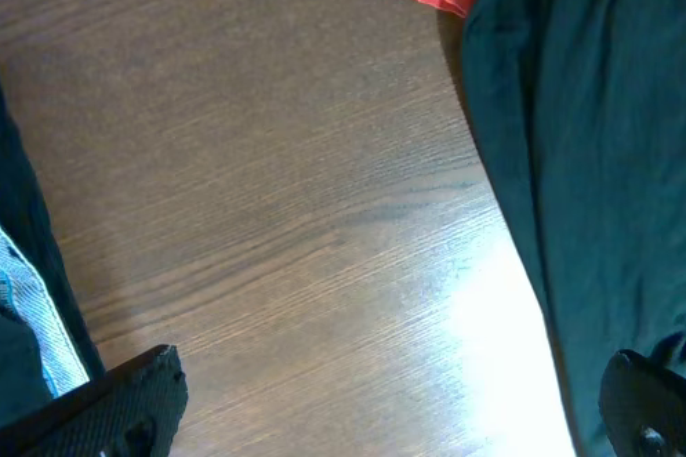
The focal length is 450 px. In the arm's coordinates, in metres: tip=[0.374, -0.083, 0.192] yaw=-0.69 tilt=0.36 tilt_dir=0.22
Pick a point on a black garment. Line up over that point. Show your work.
Black garment: pixel (677, 268)
Spot straight below the gripper: (322, 217)
Offset right in the picture: about 0.263 m
Offset up in the picture: about -0.045 m
Picture right, in the arm's axes = (cos(yaw), sin(yaw)) = (cos(-0.69), sin(-0.69)) = (0.771, -0.637)
Picture up, in the arm's axes = (-sin(yaw), cos(yaw)) = (0.637, 0.771)
Move = offset right * picture right + offset up * picture up = 0.263 * (0.771, -0.637) + (-0.045) * (0.637, 0.771) = (0.174, -0.202) m
Goal = tip + move = (0.374, -0.083) + (0.174, -0.202) = (0.548, -0.285) m
Length of the move = sqrt(0.174^2 + (-0.202)^2) = 0.267 m
Lined up before the move (within 0.02 m)? 0.267 >= 0.02, so no
